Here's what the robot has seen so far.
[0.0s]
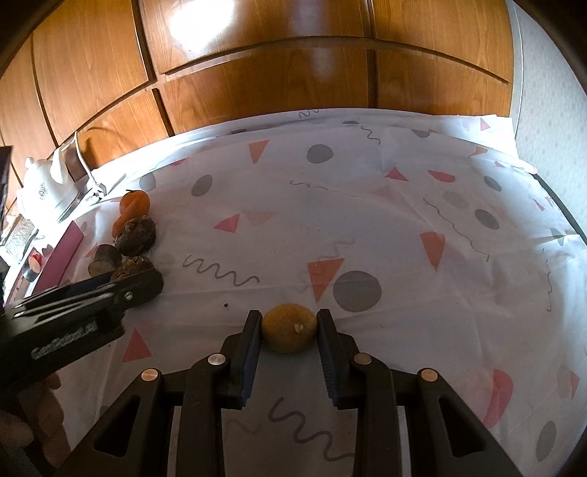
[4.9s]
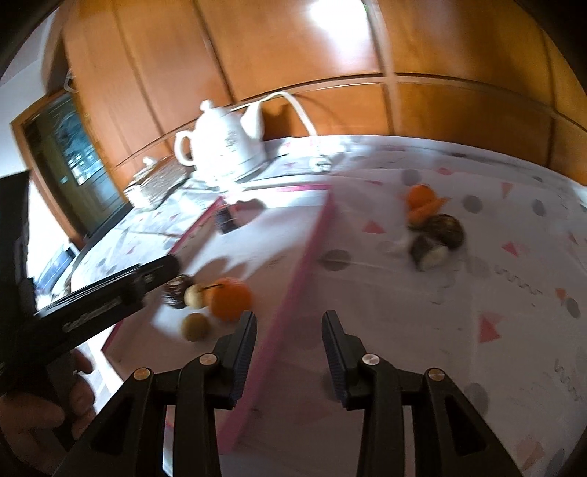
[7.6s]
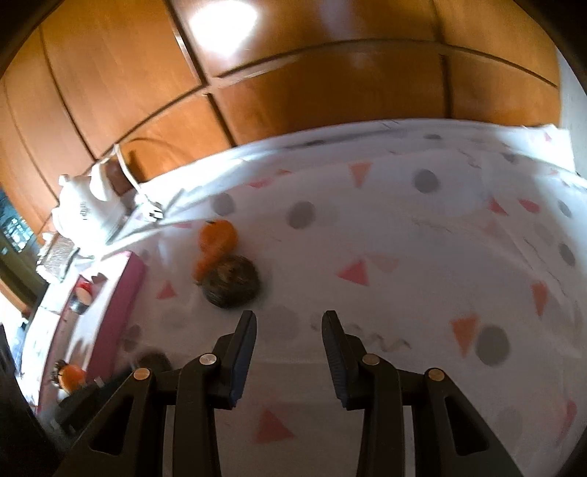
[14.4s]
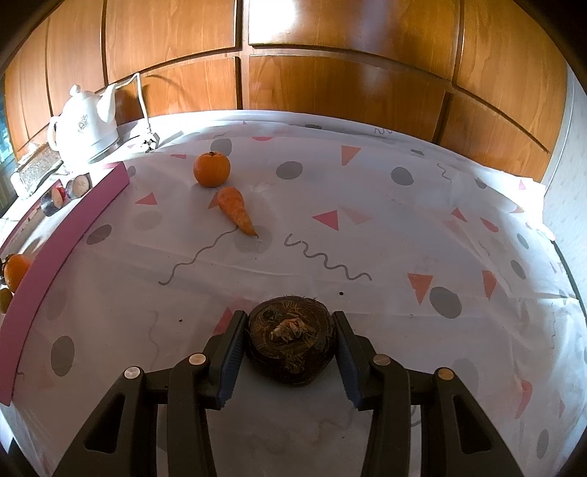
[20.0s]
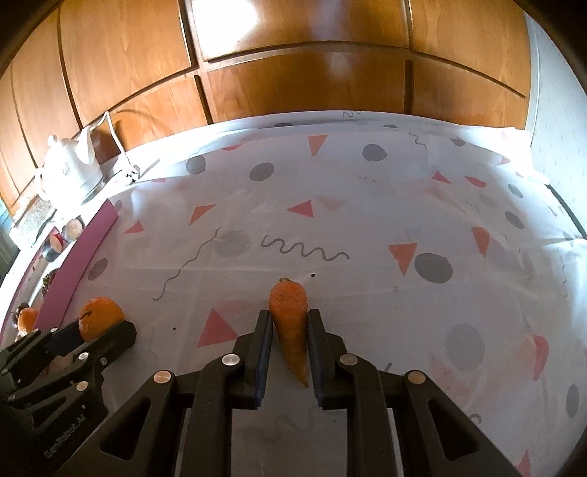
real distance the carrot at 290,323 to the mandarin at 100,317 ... 0.121 m
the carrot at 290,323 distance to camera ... 0.110 m
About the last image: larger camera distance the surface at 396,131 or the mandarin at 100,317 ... the surface at 396,131
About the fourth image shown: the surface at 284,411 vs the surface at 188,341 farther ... the surface at 188,341
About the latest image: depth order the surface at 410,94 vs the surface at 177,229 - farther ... the surface at 410,94
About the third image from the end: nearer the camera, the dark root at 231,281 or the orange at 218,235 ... the dark root
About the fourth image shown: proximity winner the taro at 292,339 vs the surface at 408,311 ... the taro at 292,339
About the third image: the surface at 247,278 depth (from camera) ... 0.168 m
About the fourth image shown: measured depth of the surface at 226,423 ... 0.082 m
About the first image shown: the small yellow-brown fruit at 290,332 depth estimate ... 0.103 m
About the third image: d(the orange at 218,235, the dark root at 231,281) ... 0.055 m
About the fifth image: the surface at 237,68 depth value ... 0.287 m
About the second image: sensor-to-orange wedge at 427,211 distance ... 0.209 m
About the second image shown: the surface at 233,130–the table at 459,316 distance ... 0.446 m
